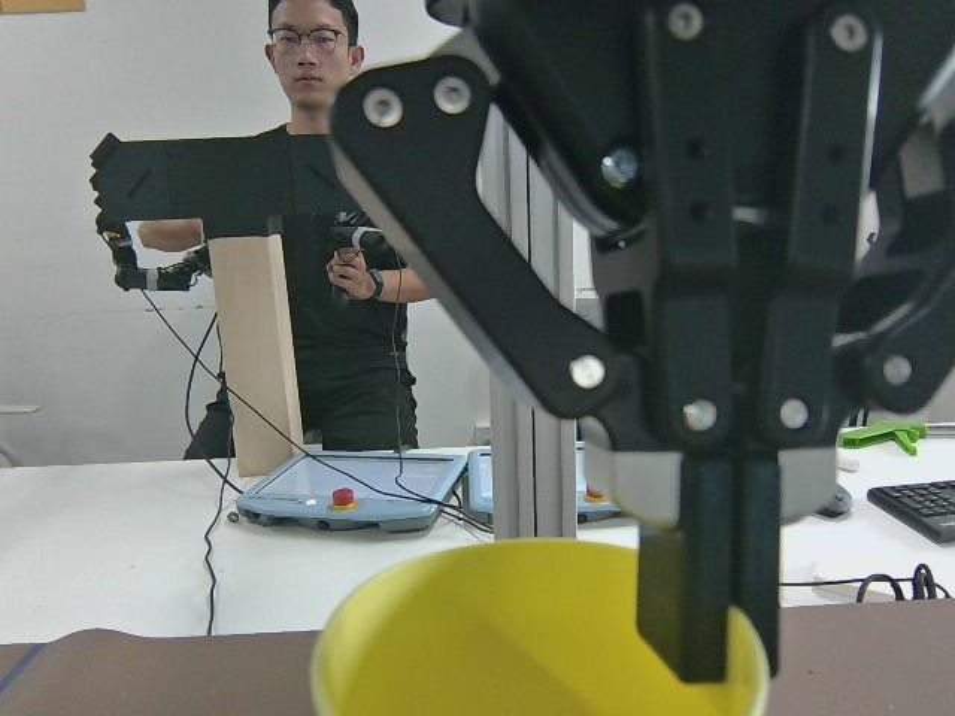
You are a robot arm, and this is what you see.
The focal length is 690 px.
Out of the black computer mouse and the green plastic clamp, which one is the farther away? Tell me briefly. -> Probably the green plastic clamp.
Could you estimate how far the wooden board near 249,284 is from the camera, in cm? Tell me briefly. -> Approximately 110.7 centimeters.
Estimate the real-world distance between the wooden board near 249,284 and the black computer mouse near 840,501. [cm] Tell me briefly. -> Approximately 92.4 centimeters.
